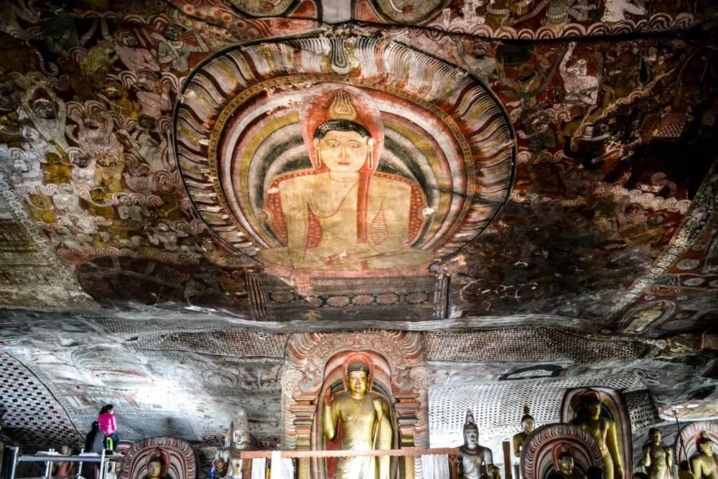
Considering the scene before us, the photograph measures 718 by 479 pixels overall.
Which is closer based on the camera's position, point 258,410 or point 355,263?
point 355,263

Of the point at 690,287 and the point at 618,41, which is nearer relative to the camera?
the point at 618,41

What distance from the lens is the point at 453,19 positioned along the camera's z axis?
4.60 m

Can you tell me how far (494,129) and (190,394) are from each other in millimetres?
8011

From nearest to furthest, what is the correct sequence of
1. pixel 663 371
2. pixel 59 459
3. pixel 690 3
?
pixel 690 3
pixel 59 459
pixel 663 371

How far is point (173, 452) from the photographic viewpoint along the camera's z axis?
8281 millimetres

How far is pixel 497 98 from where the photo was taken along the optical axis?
206 inches

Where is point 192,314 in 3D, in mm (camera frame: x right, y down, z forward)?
(-2324, 1039, 8570)

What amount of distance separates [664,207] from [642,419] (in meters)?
7.20

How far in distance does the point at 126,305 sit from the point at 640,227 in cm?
642

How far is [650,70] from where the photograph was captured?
16.4ft

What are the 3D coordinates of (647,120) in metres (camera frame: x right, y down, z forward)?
(2.52, -1.04, 5.38)

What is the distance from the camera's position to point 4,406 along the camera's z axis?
11.2 meters

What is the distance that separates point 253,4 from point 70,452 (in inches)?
421

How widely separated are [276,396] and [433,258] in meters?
5.08

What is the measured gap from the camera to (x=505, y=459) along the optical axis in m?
10.2

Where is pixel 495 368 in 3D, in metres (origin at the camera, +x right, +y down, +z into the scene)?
(2.28, 2.16, 10.30)

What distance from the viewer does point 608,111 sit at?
5312mm

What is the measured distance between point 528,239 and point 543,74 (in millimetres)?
2385

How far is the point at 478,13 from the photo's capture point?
4.55 meters

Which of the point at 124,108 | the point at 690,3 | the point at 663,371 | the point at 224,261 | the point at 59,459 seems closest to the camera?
the point at 690,3

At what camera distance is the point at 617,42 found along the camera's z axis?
479cm

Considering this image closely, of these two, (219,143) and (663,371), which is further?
(663,371)
